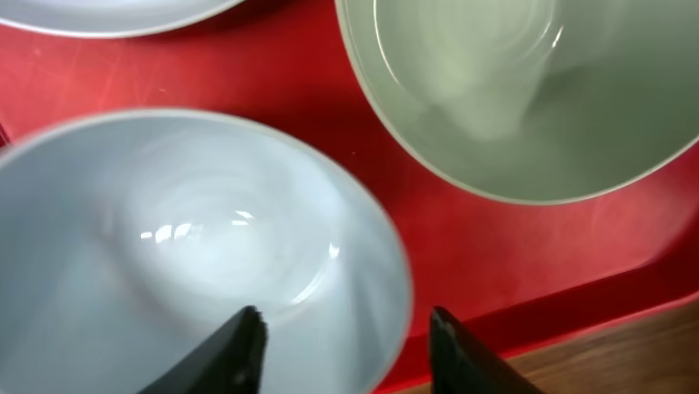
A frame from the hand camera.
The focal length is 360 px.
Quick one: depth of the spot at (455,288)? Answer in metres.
0.166 metres
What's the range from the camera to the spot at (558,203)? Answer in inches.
3.9 inches
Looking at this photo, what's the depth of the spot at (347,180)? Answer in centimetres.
12.5 centimetres
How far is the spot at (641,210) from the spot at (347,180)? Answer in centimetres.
13.9 centimetres
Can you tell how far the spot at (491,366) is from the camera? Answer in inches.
2.5 inches
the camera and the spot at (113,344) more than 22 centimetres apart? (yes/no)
no
